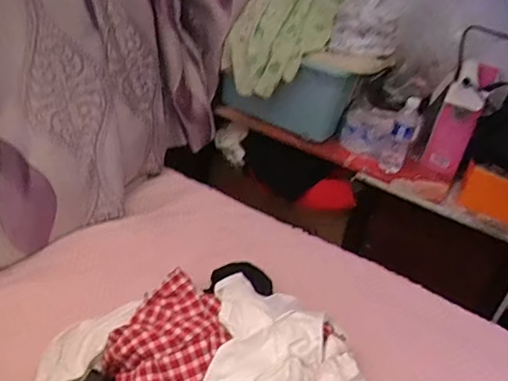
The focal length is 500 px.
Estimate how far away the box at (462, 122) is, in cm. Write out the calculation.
Endpoints: (484, 63), (434, 171)
Actual span ≈ 35.3 cm
Apparent span = √((484 - 434)² + (171 - 63)²) = 119 px
Depth = focal length · actual span / apparent span = 500 · 35.3 / 119 = 148.3 cm
